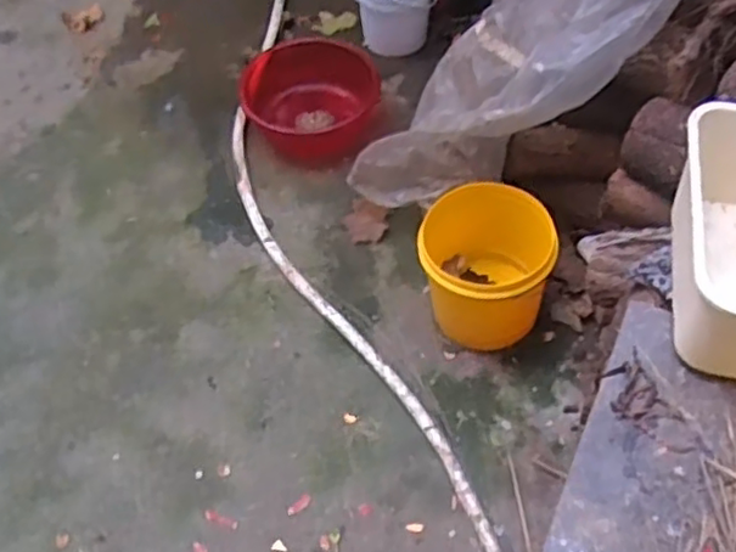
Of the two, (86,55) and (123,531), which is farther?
(86,55)

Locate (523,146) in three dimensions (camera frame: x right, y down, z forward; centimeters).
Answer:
(31.9, -26.5, 156.5)

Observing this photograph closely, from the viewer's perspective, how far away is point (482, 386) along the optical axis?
4.922 feet

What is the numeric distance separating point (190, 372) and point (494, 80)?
81.8 cm

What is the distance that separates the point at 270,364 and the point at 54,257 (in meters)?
0.565

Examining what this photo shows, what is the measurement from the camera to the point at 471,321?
1.492m

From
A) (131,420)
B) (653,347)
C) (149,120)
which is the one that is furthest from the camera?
(149,120)

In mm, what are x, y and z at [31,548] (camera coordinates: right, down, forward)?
(-590, 478, 1338)

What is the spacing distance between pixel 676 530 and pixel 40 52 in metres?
1.884

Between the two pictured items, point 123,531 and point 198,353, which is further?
point 198,353

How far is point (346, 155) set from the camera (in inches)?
72.36

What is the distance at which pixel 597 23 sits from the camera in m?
1.227

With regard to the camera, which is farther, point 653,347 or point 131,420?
point 131,420

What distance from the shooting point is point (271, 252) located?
165.5 centimetres

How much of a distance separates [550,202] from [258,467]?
806 mm

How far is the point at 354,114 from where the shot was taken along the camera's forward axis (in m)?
1.858

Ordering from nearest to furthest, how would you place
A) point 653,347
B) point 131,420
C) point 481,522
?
point 653,347 → point 481,522 → point 131,420

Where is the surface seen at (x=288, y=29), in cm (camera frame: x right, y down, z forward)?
(-21.2, -66.1, 205.1)

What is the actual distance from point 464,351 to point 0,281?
0.990 meters

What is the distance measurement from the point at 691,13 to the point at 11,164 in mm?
1470

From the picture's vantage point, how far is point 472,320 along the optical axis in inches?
58.65

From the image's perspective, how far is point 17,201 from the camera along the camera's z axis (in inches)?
68.29

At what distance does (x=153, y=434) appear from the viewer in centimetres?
144.9
